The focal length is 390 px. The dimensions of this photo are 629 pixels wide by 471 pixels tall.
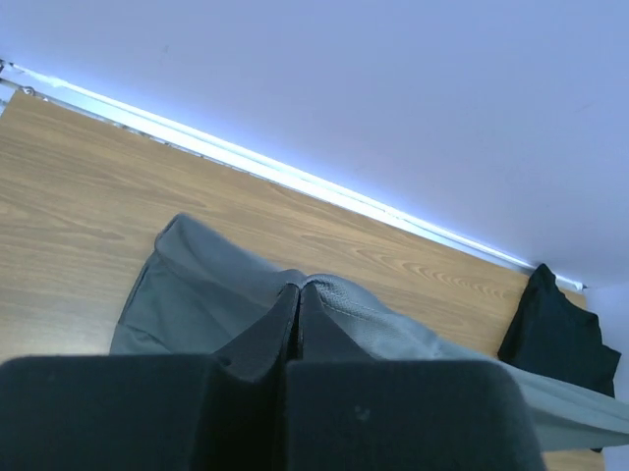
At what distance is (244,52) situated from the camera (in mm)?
428

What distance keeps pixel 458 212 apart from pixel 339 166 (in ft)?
0.762

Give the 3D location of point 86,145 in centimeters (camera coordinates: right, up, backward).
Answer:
(-30.2, 12.4, -50.0)

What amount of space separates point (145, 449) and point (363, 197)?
650mm

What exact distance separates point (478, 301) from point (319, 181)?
371 mm

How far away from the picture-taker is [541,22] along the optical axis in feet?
1.131

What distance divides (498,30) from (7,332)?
1.931 ft

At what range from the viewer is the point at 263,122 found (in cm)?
53.3

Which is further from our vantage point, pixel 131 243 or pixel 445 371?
pixel 131 243

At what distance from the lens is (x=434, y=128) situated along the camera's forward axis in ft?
1.609

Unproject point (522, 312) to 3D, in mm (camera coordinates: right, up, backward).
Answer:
(395, -139, -735)

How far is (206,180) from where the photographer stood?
1.828 ft

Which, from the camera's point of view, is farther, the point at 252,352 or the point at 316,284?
the point at 316,284

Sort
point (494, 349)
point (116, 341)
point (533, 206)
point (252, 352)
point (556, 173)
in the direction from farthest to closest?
point (494, 349)
point (533, 206)
point (556, 173)
point (116, 341)
point (252, 352)

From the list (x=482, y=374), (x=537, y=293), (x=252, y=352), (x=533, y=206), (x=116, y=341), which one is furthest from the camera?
(x=537, y=293)

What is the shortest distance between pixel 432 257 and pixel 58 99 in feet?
2.054

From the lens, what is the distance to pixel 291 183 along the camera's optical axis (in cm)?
61.7

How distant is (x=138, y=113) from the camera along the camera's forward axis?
54.3 centimetres

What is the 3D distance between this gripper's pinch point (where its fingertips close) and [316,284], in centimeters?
1.0

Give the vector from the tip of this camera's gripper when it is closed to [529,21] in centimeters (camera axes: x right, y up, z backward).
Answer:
(19.9, 21.8, -19.6)

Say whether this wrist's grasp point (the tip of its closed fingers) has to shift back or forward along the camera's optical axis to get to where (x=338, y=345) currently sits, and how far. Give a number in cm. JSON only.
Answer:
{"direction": "back", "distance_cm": 6.6}

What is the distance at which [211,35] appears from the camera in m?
0.414

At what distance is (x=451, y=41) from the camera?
37.6 cm

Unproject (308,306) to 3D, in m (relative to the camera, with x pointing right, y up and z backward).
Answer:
(-0.003, -0.019, -0.111)

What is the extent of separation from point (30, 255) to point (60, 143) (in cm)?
15.0

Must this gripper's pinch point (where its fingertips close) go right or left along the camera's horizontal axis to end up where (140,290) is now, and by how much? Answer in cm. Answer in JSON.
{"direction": "left", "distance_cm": 21.3}

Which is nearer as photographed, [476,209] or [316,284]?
[316,284]
